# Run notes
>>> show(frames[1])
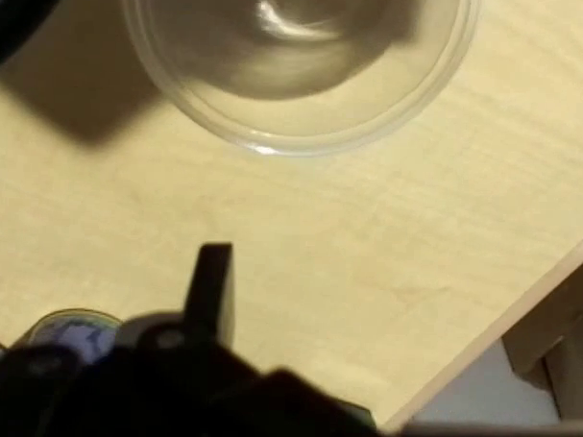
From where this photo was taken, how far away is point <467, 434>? 0.099 m
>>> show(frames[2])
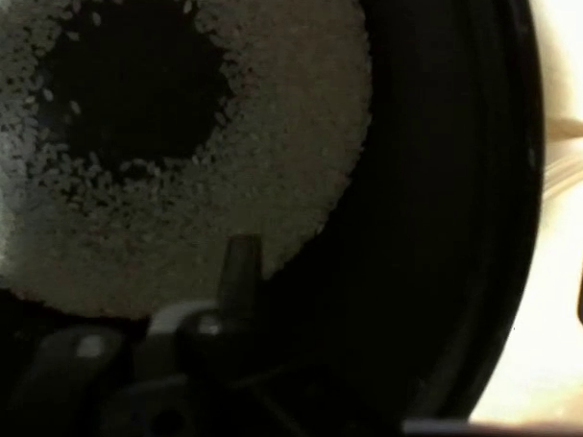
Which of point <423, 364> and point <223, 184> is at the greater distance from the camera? point <223, 184>
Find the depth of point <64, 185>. 0.252 m
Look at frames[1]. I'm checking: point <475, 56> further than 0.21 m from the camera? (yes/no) yes
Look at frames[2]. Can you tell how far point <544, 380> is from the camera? 0.323 m
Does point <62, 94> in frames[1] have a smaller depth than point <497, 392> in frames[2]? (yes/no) no
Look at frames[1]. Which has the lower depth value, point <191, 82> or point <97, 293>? point <191, 82>
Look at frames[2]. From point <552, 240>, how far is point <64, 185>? 0.199 m
